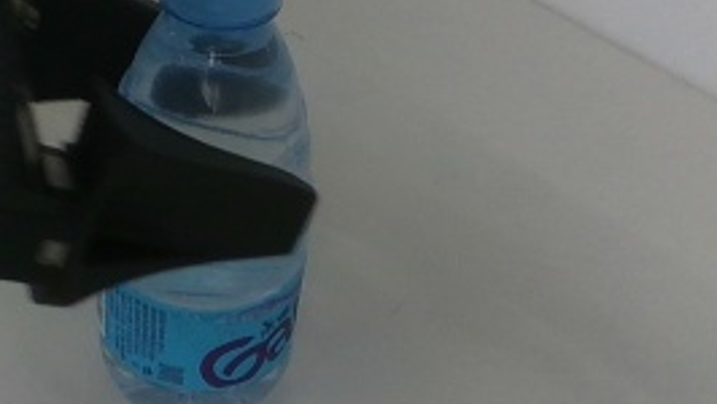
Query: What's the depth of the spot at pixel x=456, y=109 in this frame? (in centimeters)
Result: Depth: 53.8 centimeters.
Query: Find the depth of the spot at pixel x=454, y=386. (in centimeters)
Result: It's about 42.7 centimeters away.
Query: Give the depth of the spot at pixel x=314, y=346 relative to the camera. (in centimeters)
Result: Depth: 43.1 centimeters.
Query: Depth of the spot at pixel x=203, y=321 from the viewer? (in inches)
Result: It's 13.9 inches away.
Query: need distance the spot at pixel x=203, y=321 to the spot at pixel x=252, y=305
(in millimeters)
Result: Just about 15 millimeters.
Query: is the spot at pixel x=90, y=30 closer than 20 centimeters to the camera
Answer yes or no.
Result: no
